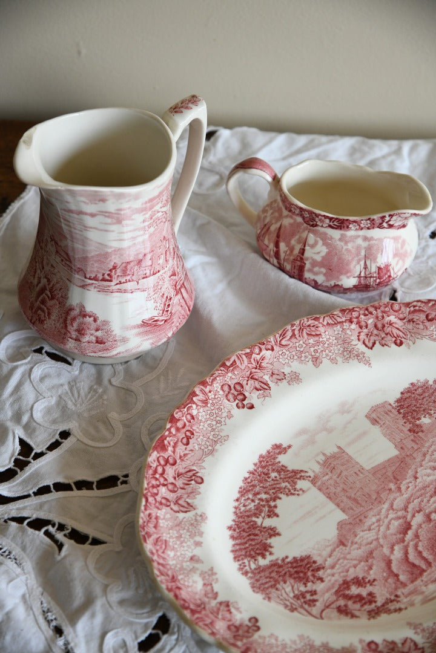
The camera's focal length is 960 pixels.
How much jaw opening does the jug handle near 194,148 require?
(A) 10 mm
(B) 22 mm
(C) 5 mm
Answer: B
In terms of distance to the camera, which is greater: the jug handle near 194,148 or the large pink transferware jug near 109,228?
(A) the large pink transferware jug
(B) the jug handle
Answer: B
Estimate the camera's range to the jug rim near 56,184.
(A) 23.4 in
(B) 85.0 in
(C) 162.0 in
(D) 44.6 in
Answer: A
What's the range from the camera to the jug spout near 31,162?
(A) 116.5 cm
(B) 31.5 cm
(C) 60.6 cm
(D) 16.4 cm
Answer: C
